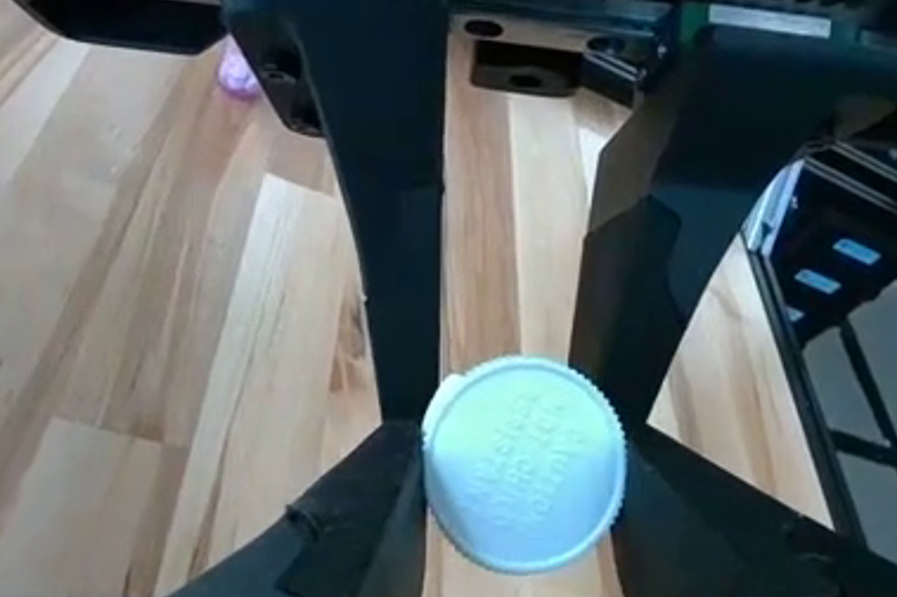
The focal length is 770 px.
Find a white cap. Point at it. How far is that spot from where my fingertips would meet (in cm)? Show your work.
Where the fingertips would meet: pixel (530, 456), depth ≈ 11.0 cm
White cap: pixel (526, 453), depth ≈ 9.1 cm
Ahead = object depth - fingertip depth = 9.1 - 11.0 = -1.9 cm
Right of the fingertips ≈ -0.2 cm
Down from the fingertips ≈ -0.3 cm
Total distance = √(ahead² + right² + down²) = √((-1.9)² + (-0.2)² + (-0.3)²) = 1.9 cm
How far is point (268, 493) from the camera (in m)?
0.258
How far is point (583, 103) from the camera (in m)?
0.529
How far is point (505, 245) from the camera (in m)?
0.396
